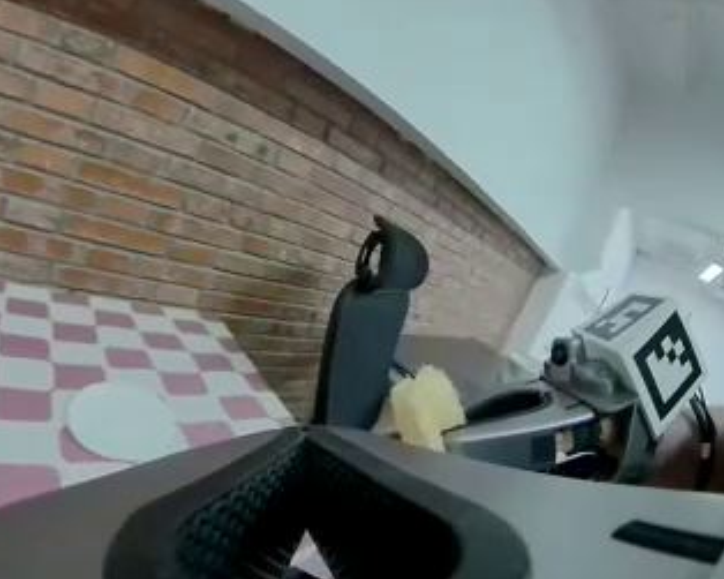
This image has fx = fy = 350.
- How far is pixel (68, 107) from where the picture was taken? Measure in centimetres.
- 46cm.
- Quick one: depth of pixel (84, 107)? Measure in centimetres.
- 48cm.
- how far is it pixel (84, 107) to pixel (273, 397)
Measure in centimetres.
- 69cm.
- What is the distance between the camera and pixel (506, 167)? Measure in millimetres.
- 1318mm.
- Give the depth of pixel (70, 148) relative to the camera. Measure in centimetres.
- 49cm.
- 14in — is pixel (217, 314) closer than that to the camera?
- No.
